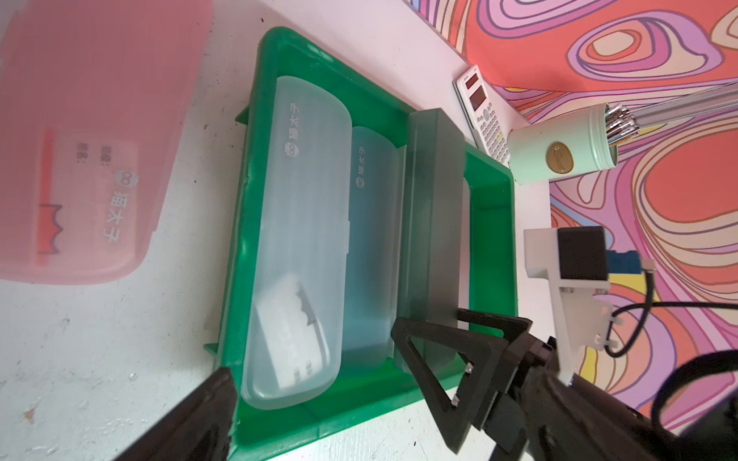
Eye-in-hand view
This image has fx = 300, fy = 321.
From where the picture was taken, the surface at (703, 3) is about 396 mm away.
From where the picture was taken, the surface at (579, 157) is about 485 mm away.
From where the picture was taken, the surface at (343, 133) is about 250 mm away.
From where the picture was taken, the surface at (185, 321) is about 204 mm away.
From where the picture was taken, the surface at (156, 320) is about 193 mm away.
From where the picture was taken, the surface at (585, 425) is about 69 mm away.
